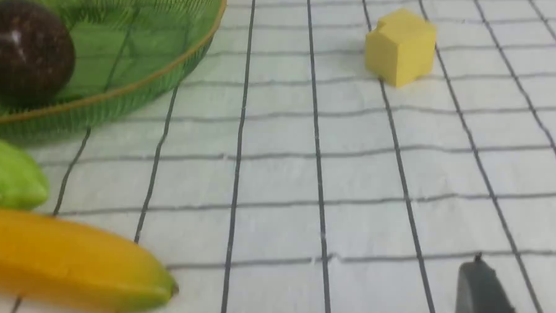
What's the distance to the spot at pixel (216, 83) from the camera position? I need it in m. about 0.408 metres
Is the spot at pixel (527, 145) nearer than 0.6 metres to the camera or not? yep
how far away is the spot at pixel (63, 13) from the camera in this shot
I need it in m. about 0.497 metres
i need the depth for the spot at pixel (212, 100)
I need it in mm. about 392 millimetres
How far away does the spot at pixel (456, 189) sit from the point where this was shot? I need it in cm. about 30.9 centimetres
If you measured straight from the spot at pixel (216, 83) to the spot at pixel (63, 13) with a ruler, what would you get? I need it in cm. about 17.8 centimetres
